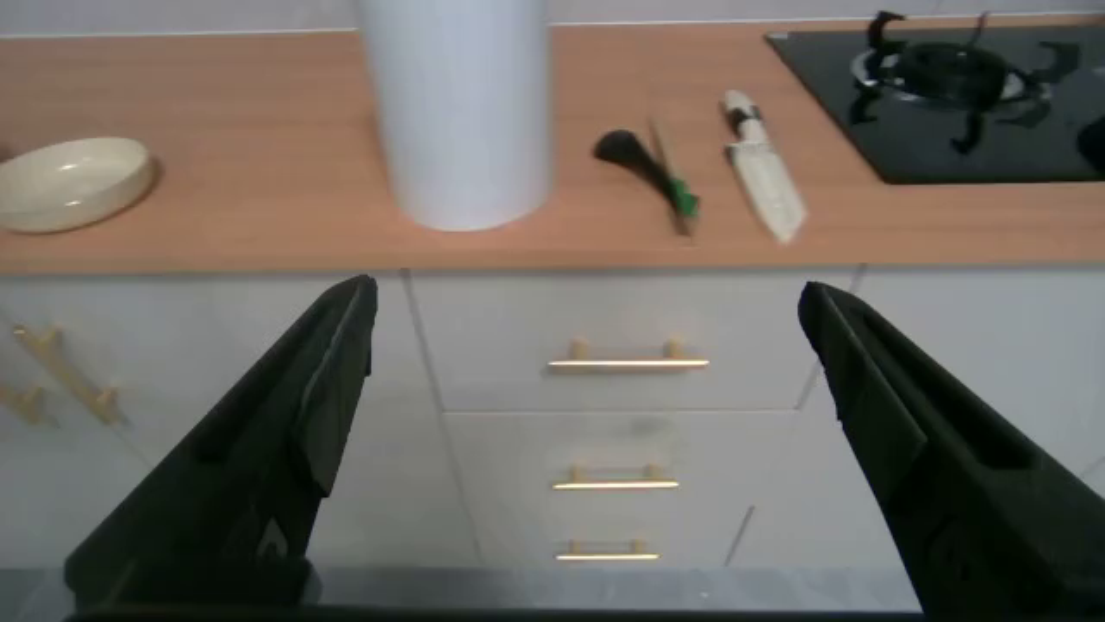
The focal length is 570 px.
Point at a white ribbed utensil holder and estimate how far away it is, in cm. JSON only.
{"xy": [456, 106], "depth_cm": 38.4}
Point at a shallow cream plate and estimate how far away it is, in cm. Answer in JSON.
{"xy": [71, 182], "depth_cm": 51.7}
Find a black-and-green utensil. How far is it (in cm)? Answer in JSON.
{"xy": [651, 170], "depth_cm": 49.9}
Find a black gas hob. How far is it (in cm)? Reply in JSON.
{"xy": [950, 87], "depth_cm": 61.6}
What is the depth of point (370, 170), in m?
0.519
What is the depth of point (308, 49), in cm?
77.6
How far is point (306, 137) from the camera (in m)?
0.572
